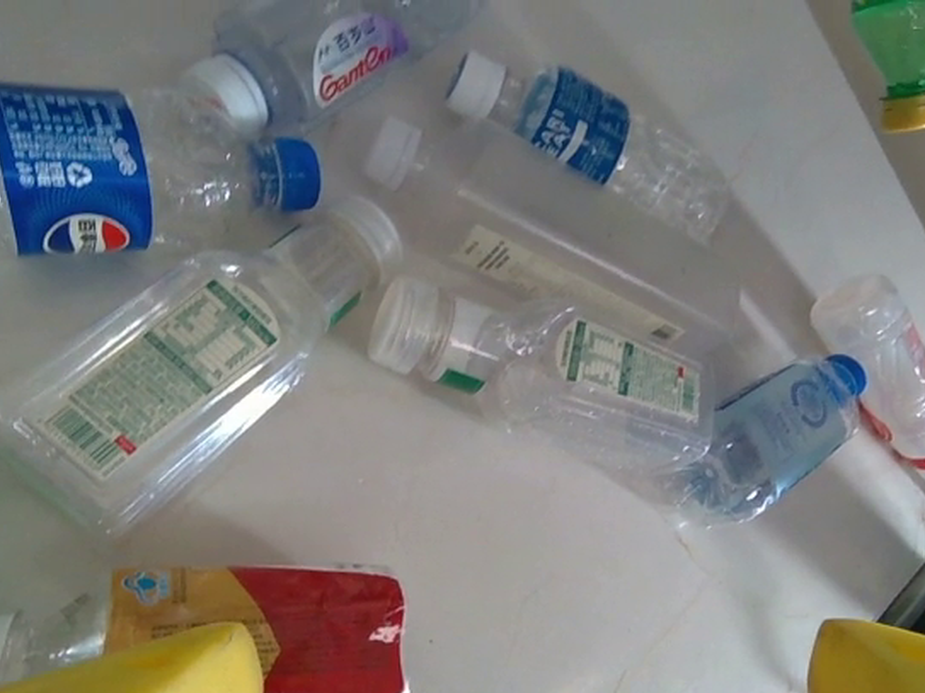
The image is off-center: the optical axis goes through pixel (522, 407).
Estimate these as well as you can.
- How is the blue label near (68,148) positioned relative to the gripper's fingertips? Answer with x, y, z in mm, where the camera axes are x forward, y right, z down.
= [123, -150, -119]
